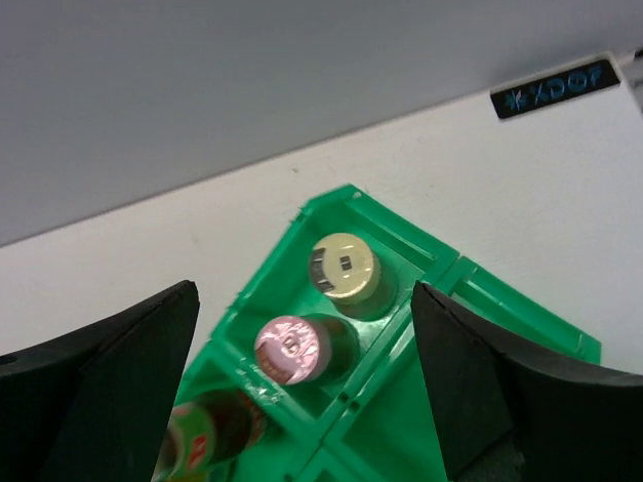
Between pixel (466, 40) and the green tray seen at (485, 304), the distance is 21.9 centimeters.
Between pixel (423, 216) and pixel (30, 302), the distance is 46.6 centimeters.
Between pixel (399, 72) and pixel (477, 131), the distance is 10.1 centimeters.
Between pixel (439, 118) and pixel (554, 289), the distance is 19.6 centimeters.
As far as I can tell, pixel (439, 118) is 40.7 centimeters from the camera.
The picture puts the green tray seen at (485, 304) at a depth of 32.4 centimeters.
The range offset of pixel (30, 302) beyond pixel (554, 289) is 13.4 centimeters.
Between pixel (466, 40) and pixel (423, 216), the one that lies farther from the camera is pixel (423, 216).
